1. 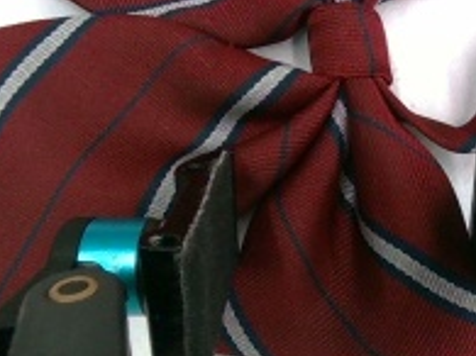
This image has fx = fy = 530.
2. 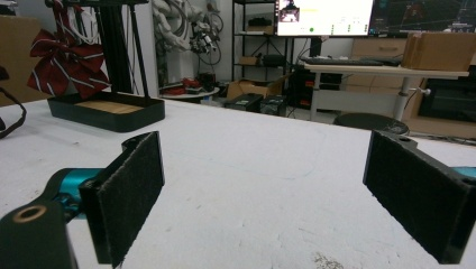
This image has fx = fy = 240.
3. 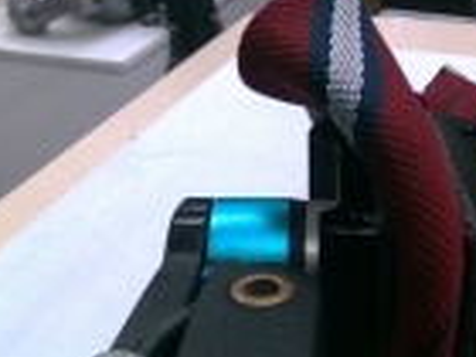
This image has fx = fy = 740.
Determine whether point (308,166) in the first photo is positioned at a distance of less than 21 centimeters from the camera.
Yes.
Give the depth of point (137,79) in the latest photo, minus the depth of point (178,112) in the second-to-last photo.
176.6 centimeters.
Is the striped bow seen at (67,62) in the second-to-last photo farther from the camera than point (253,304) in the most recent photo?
Yes.
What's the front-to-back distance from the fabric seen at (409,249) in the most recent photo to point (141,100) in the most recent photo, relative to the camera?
58.8 centimeters.
